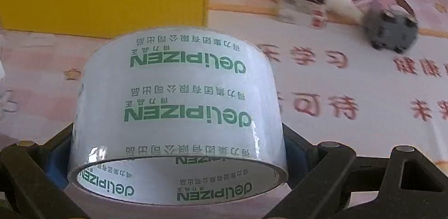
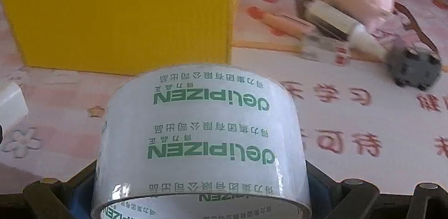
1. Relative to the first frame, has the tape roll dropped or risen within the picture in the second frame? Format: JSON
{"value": "dropped"}
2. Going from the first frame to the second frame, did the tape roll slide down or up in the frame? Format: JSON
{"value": "down"}
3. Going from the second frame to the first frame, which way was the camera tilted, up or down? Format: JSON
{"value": "down"}
